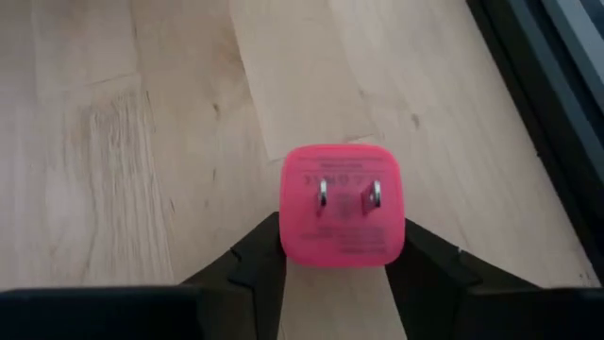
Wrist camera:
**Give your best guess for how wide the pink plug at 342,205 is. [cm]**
3.3 centimeters

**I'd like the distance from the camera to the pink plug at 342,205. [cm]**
8.0 centimeters

